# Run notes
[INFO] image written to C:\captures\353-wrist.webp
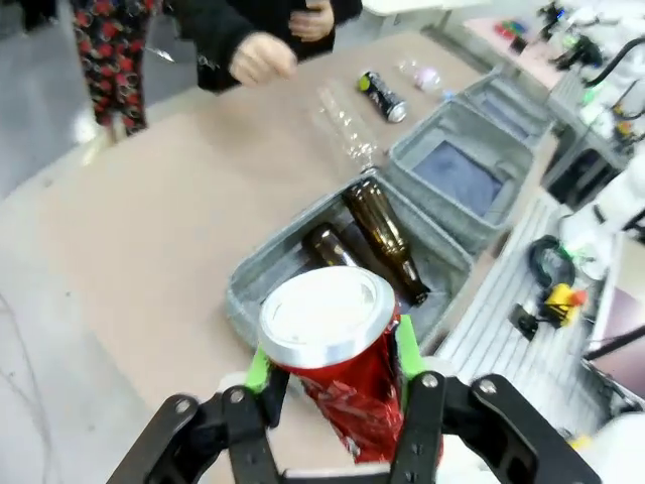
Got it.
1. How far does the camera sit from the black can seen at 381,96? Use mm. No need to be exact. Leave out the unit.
722
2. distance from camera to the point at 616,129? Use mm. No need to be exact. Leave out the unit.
1667
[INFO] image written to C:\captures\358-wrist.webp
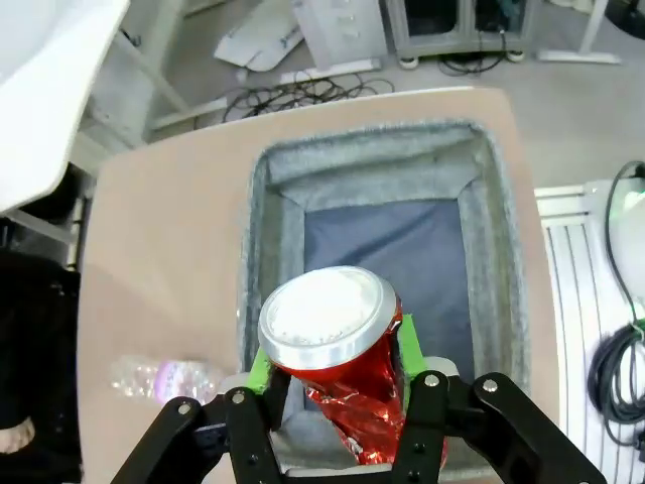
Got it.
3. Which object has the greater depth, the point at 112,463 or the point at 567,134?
point at 567,134
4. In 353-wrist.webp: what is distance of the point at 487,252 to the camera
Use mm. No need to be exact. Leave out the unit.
610
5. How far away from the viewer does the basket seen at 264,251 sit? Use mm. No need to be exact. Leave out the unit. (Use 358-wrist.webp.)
341
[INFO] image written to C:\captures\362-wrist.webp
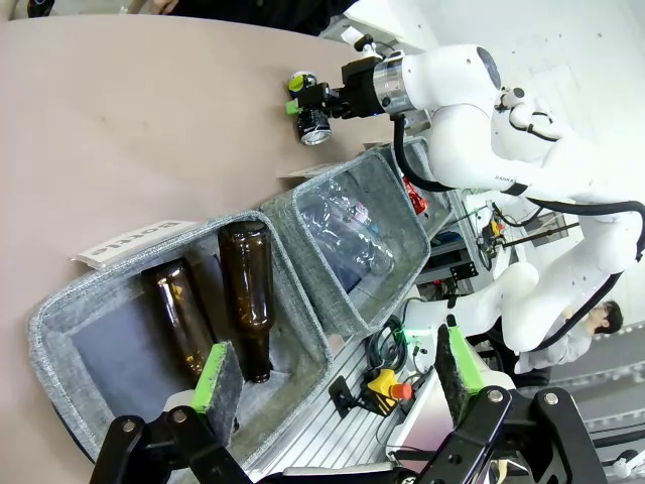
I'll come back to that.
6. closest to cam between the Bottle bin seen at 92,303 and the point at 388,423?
Bottle bin seen at 92,303
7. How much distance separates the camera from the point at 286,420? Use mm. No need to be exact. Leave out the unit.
366
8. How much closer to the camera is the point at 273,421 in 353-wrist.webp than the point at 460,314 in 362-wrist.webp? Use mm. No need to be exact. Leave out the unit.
797
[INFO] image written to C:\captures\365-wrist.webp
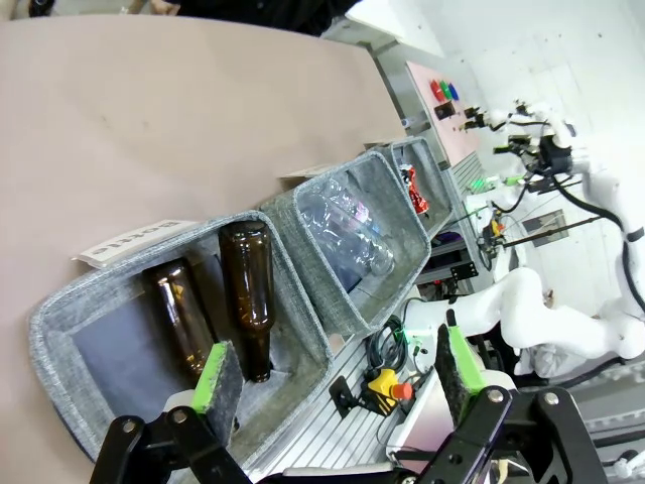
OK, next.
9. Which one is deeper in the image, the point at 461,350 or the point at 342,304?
point at 342,304
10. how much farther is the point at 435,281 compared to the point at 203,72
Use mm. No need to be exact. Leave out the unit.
1771
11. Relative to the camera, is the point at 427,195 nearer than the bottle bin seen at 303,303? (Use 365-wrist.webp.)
no
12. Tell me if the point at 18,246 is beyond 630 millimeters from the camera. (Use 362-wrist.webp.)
no
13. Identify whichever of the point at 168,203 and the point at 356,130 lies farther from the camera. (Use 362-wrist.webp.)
point at 356,130
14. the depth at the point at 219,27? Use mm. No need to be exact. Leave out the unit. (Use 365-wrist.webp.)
537
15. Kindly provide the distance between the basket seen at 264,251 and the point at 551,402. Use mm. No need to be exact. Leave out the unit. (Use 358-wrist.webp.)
311
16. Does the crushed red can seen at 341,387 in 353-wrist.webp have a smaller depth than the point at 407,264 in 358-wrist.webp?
yes
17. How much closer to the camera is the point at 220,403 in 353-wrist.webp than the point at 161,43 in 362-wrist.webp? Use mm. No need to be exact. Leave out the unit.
330
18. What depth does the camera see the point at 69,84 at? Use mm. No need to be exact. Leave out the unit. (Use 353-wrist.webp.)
1609
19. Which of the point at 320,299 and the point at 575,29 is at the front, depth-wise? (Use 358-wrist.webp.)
point at 320,299
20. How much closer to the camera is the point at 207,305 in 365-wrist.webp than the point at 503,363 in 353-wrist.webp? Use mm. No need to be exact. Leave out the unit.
255
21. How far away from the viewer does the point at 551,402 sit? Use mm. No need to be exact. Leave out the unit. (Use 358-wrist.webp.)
276
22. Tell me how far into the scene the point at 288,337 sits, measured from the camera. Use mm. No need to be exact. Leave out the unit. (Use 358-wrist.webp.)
118
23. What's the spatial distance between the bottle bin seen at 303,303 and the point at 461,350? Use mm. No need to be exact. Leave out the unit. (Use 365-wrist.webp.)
321
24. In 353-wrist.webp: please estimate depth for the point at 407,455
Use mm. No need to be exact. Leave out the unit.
75
